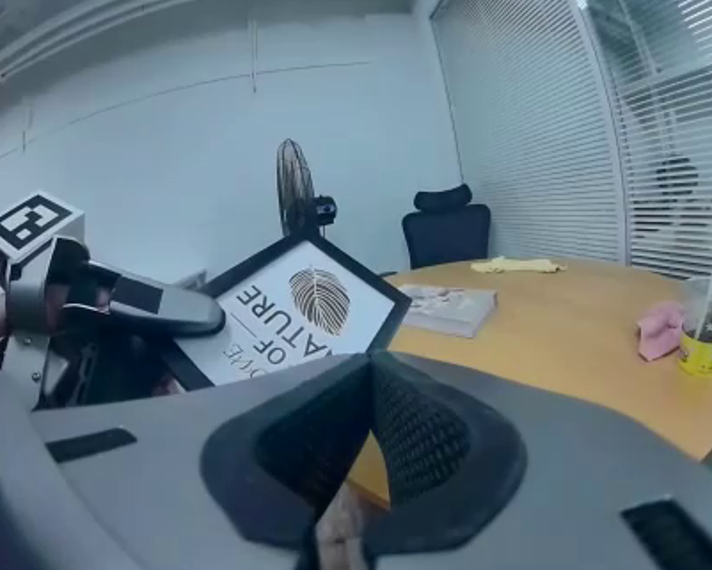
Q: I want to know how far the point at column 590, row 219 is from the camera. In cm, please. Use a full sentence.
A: The distance between the lens and the point at column 590, row 219 is 76.4 centimetres.
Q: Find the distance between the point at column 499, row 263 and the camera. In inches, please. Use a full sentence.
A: Along the camera's viewing axis, the point at column 499, row 263 is 34.4 inches out.
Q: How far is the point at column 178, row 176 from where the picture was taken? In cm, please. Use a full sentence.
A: Measured from the camera, the point at column 178, row 176 is 168.2 centimetres away.
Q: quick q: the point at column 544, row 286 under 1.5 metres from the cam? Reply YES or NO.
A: YES.
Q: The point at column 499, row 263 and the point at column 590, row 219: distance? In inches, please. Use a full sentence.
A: The real-world distance between the point at column 499, row 263 and the point at column 590, row 219 is approximately 15.7 inches.
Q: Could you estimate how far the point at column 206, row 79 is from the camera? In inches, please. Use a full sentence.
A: The camera is separated from the point at column 206, row 79 by 59.4 inches.
